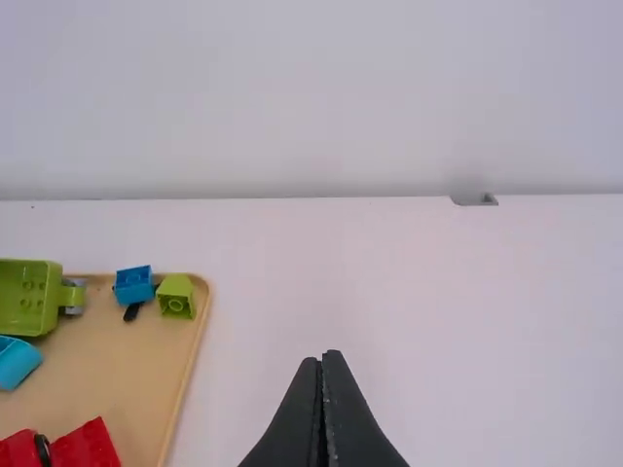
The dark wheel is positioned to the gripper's left.
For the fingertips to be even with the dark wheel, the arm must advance 0.08 meters.
